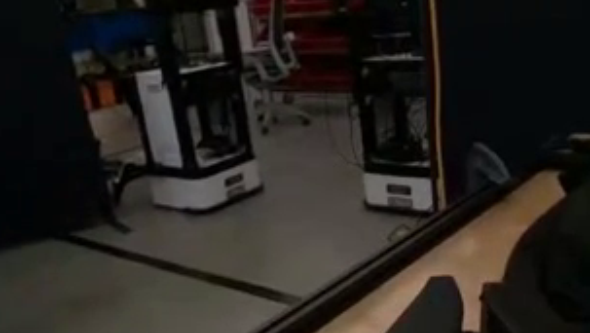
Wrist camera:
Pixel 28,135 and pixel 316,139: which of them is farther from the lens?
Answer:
Pixel 316,139
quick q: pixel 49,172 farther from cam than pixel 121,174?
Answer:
No
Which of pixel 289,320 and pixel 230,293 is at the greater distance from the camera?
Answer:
Pixel 230,293
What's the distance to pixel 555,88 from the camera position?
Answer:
About 4.8 feet
